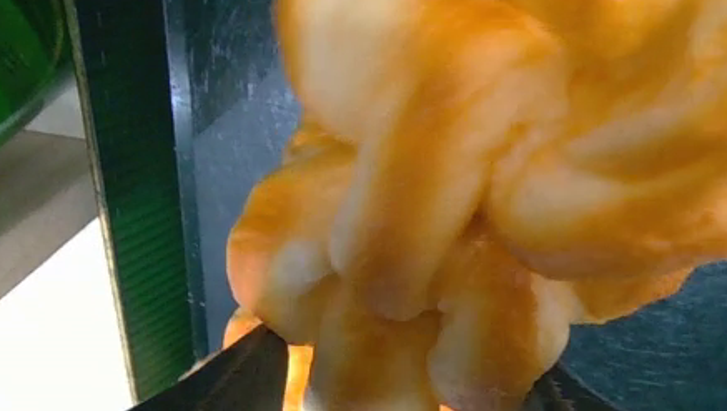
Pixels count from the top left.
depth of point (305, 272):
12 cm
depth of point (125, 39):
17 cm
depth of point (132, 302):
20 cm
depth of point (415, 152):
10 cm
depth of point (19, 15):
16 cm
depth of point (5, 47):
16 cm
